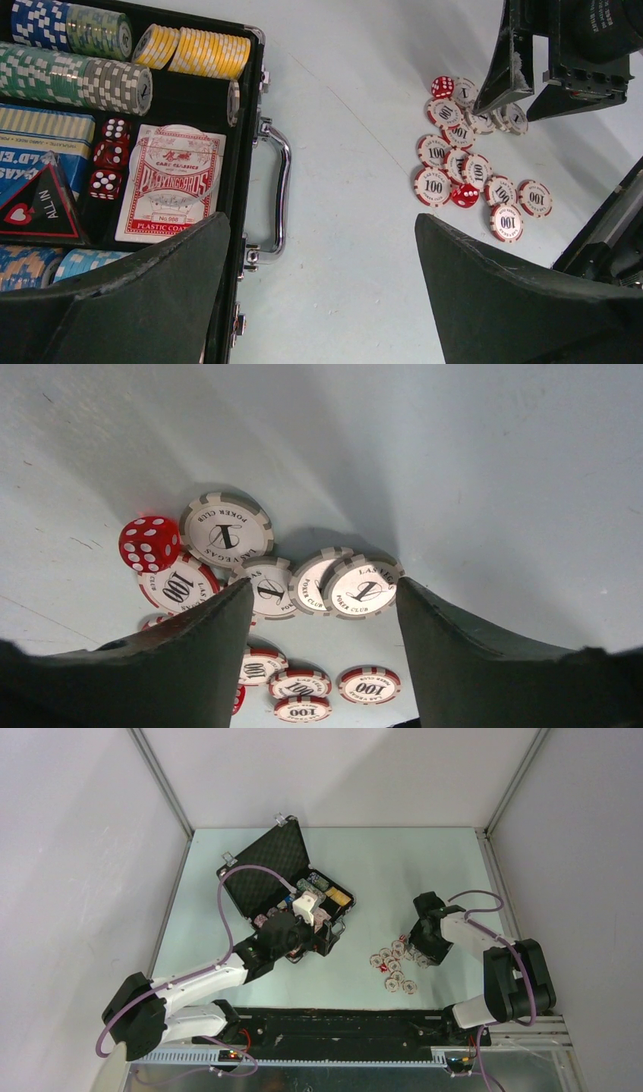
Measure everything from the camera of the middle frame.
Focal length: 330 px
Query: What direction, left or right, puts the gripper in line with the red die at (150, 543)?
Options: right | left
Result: left
